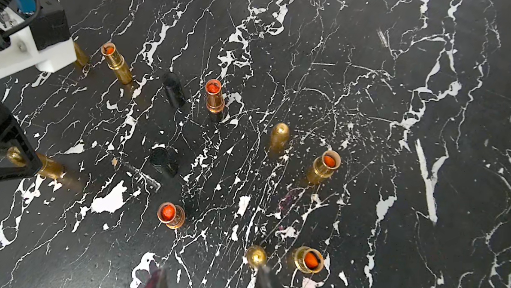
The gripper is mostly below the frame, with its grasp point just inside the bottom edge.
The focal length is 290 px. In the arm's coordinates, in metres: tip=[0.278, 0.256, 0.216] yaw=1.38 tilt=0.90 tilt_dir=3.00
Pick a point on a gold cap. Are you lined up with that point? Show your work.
Gold cap: pixel (256, 255)
Where the gripper would land if lowered vertically: (229, 268)
Offset right in the picture ≈ 0.025 m
Offset up in the picture ≈ 0.010 m
Picture right, in the arm's axes = (cos(yaw), sin(yaw)) = (cos(1.38), sin(1.38)) = (0.190, 0.982)
Picture up, in the arm's axes = (-sin(yaw), cos(yaw)) = (-0.982, 0.190)
Move = offset right × picture right + offset up × picture up = 0.025 × (0.190, 0.982) + 0.010 × (-0.982, 0.190) = (-0.005, 0.026) m
Target = tip + move = (0.278, 0.256) + (-0.005, 0.026) = (0.273, 0.282) m
Length of the move = √((-0.005)² + 0.026²) = 0.026 m
Lined up (within 0.02 m)? 0.026 ≥ 0.02, so no
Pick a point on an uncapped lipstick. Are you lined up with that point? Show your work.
Uncapped lipstick: pixel (308, 260)
Where the gripper would land if lowered vertically: (229, 268)
Offset right in the picture ≈ 0.064 m
Offset up in the picture ≈ 0.006 m
Picture right, in the arm's axes = (cos(yaw), sin(yaw)) = (cos(1.38), sin(1.38)) = (0.190, 0.982)
Picture up, in the arm's axes = (-sin(yaw), cos(yaw)) = (-0.982, 0.190)
Move = offset right × picture right + offset up × picture up = 0.064 × (0.190, 0.982) + 0.006 × (-0.982, 0.190) = (0.006, 0.064) m
Target = tip + move = (0.278, 0.256) + (0.006, 0.064) = (0.284, 0.320) m
Length of the move = √(0.006² + 0.064²) = 0.064 m
Lined up (within 0.02 m)? 0.064 ≥ 0.02, so no
